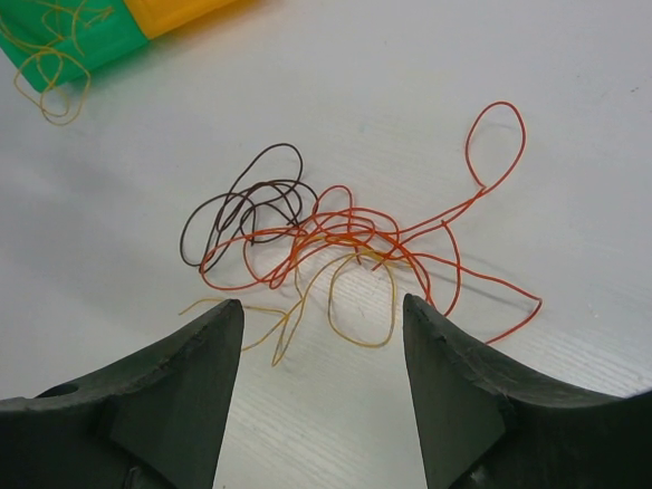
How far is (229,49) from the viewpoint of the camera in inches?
15.71

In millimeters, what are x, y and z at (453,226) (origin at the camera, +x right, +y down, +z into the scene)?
(89, -13, 305)

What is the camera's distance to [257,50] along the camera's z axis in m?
0.390

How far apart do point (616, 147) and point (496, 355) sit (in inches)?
10.51

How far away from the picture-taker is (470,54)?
13.14 inches

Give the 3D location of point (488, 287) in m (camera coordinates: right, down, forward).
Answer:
(0.108, 0.029, 0.289)

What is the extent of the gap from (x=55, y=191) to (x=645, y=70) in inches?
19.35

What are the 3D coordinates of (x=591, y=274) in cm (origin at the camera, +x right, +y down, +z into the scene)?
(16.8, 1.9, 27.3)

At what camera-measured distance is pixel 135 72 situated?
424 millimetres

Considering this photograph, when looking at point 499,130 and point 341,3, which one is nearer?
point 499,130

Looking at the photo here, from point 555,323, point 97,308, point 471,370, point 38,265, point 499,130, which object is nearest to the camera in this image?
point 471,370

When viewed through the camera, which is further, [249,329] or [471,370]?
[249,329]

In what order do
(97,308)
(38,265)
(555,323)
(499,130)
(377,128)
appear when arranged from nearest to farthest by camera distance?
1. (555,323)
2. (499,130)
3. (377,128)
4. (97,308)
5. (38,265)

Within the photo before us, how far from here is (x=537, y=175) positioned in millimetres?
298

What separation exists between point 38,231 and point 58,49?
16.4 centimetres

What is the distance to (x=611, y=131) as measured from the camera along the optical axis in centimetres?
29.1

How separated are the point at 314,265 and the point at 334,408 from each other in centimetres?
10.1

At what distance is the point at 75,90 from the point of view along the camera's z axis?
44.0 centimetres

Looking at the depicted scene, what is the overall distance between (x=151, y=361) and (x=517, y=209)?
0.268 meters

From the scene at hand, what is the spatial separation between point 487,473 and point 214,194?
329 mm

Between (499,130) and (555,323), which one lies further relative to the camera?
(499,130)

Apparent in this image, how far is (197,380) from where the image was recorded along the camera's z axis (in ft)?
0.331

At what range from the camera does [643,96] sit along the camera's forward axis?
0.955ft
